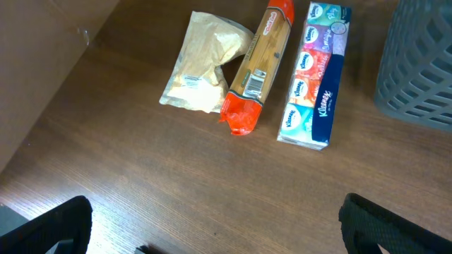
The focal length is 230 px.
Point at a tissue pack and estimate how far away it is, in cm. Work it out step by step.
Location: (315, 74)
Edge pixels: (294, 69), (339, 80)
Apparent size = sqrt((339 - 294)^2 + (80 - 69)^2) = 46 px
Actual size: about 7.3 cm
Distance = focal length * actual size / apparent size = 230 * 7.3 / 46 = 36.5 cm
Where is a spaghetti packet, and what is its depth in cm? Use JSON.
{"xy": [258, 67], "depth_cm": 40.5}
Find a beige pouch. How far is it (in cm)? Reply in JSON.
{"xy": [201, 63], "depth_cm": 44.0}
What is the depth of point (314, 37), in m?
0.397
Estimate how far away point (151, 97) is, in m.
0.473
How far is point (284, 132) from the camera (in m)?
0.352
